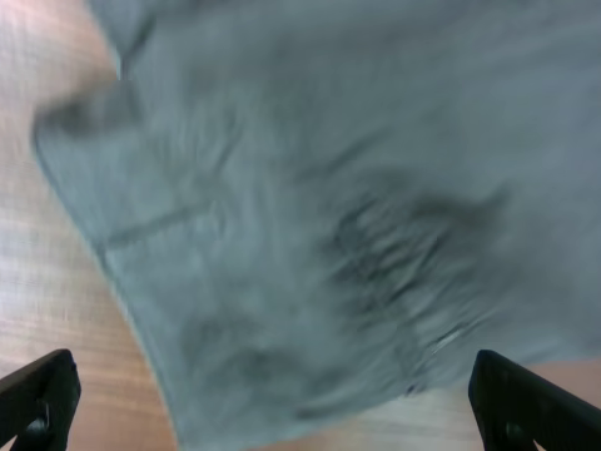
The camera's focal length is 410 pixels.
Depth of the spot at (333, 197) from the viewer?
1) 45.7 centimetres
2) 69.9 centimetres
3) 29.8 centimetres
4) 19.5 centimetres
4
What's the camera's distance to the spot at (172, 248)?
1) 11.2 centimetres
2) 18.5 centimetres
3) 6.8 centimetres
2
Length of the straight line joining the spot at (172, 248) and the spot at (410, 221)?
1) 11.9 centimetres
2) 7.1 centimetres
1
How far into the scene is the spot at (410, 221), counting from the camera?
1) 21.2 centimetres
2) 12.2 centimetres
1
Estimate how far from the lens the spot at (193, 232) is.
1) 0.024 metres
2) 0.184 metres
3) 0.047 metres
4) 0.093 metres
2
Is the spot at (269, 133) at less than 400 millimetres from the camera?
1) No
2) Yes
2
